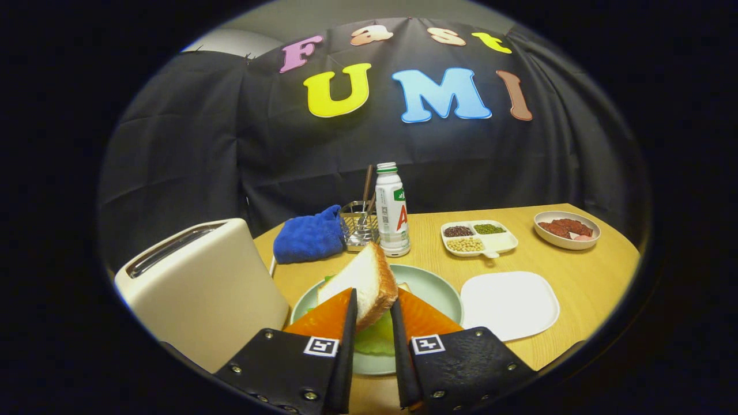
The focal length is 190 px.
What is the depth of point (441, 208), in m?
0.69
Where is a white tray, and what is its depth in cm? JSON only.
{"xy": [498, 242], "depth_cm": 32.3}
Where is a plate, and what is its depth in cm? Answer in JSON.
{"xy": [429, 286], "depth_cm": 25.5}
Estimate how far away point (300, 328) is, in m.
0.08
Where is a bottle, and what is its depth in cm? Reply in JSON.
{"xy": [390, 192], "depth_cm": 33.8}
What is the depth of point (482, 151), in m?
0.58
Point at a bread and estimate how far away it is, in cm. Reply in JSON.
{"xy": [375, 281], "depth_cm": 12.7}
